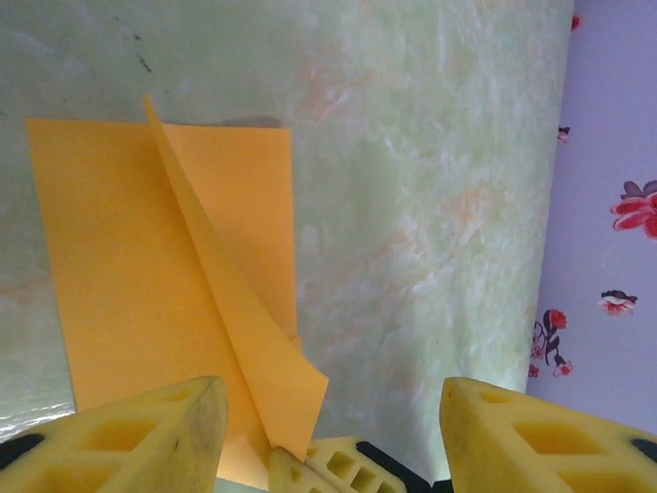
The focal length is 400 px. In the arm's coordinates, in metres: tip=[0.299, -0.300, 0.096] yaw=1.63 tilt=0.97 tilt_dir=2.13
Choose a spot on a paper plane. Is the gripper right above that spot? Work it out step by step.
Paper plane: at (134, 277)
Where the gripper would land: (158, 312)
Error right in the picture ≈ -0.008 m
Error up in the picture ≈ 0.015 m
Picture right, in the arm's axes = (cos(yaw), sin(yaw)) = (cos(1.63), sin(1.63)) = (-0.059, 0.998)
Picture up, in the arm's axes = (-sin(yaw), cos(yaw)) = (-0.998, -0.059)
Move = error right × picture right + error up × picture up = -0.008 × (-0.059, 0.998) + 0.015 × (-0.998, -0.059) = (-0.014, -0.009) m
New position = tip + move = (0.299, -0.300) + (-0.014, -0.009) = (0.285, -0.309) m
Distance to move = √((-0.014)² + (-0.009)²) = 0.017 m
Lined up (within 0.02 m)? 0.017 < 0.02, so yes
